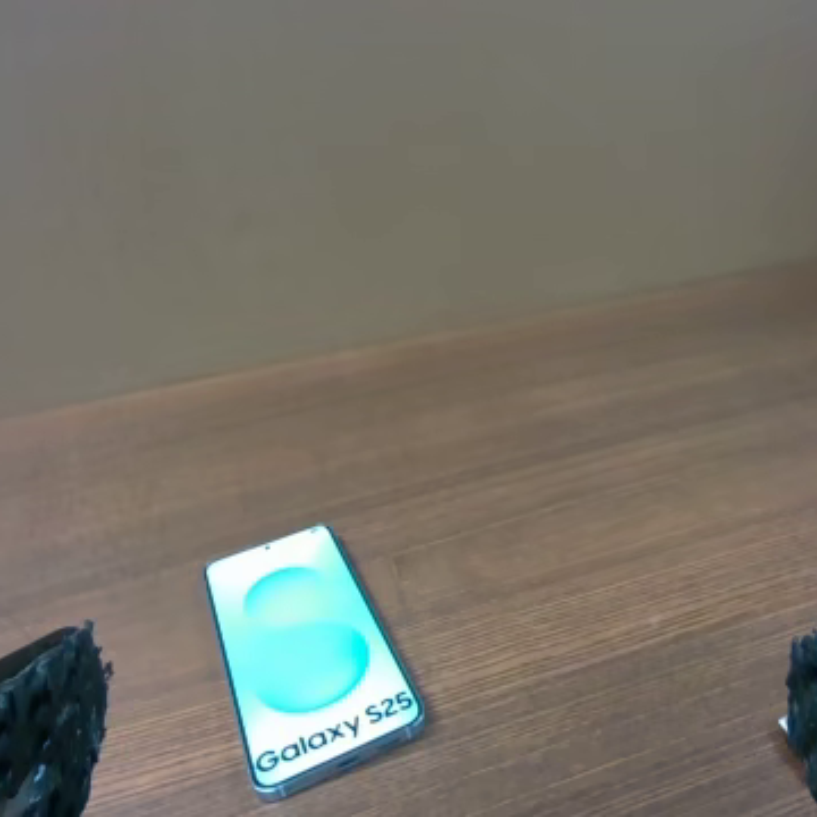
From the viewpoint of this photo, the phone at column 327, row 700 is 30 cm away.
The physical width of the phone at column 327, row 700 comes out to 7 cm.
